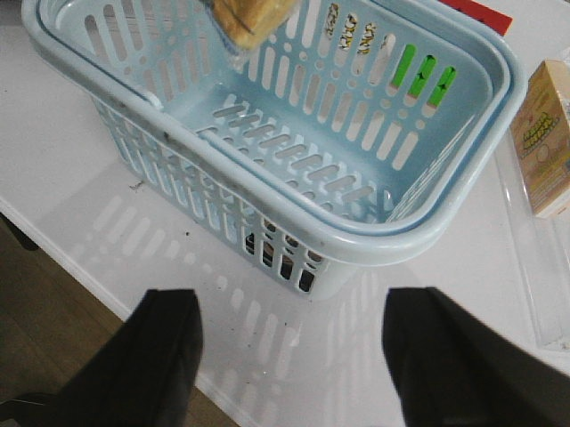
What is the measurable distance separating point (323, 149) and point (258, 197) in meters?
0.258

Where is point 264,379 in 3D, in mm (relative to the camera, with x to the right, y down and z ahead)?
(-15, 145, 362)

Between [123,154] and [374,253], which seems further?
[123,154]

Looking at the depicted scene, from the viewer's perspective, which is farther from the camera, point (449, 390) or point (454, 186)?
point (454, 186)

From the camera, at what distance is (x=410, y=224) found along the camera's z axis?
0.766 ft

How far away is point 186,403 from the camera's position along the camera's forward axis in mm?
97

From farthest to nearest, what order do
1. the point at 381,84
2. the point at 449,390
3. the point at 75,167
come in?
the point at 75,167 → the point at 381,84 → the point at 449,390

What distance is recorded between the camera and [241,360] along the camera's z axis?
1.205 ft

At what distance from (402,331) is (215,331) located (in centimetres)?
30.3

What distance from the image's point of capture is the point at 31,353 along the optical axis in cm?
107.0

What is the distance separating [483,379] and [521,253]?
428 mm

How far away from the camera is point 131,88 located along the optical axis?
26.6 cm

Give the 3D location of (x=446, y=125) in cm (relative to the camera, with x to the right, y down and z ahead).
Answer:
(13.9, -6.6, 37.3)

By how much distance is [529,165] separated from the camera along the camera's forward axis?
486 millimetres

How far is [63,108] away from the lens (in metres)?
0.483

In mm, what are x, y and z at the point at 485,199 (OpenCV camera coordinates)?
(223, -4, 483)

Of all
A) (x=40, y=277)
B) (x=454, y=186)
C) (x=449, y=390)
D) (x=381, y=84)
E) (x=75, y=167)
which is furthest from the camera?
(x=40, y=277)

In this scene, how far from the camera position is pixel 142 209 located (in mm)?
429

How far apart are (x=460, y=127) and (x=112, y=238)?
319 millimetres

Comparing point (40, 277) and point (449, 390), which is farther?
point (40, 277)

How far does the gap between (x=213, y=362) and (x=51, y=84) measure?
0.362m

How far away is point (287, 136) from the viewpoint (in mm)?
489

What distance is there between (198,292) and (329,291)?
118mm
